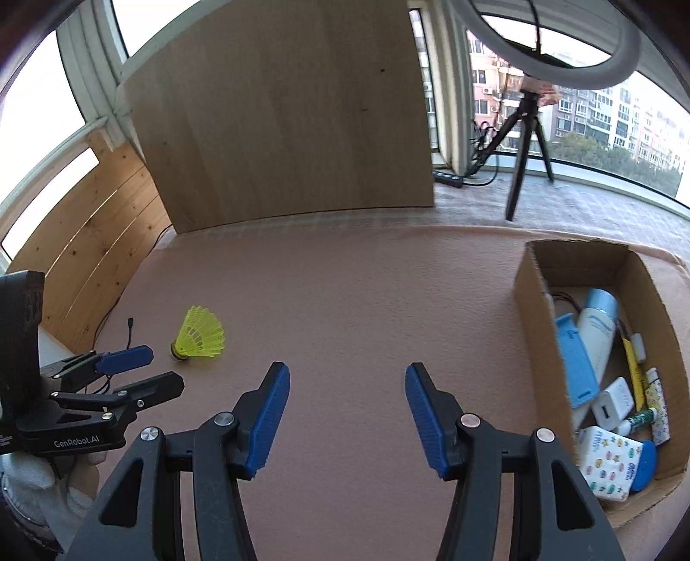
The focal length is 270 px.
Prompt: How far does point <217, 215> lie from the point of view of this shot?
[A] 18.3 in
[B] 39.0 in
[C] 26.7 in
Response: [A] 18.3 in

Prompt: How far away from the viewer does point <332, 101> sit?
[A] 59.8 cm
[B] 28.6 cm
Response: [B] 28.6 cm

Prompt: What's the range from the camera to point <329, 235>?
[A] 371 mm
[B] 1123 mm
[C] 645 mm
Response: [A] 371 mm

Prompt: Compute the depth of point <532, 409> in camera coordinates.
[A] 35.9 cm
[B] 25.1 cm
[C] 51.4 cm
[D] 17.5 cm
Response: [D] 17.5 cm

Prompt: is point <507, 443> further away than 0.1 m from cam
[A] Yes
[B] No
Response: [B] No

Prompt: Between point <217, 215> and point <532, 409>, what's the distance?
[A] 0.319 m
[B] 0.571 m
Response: [B] 0.571 m

